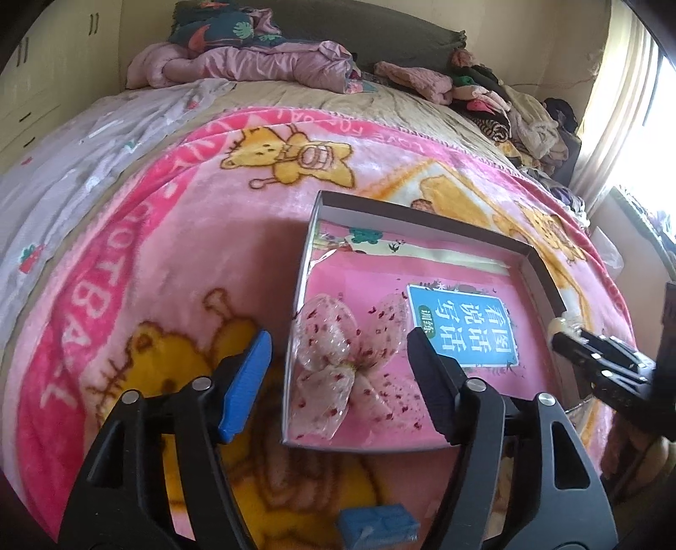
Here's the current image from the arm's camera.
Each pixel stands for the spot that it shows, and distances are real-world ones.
Can you measure the point at column 265, row 76 to the point at column 477, row 331? Roughly is fine.
47 in.
At which pixel can you see a pink blanket, and how far away, in inches?
column 127, row 262, 7 in
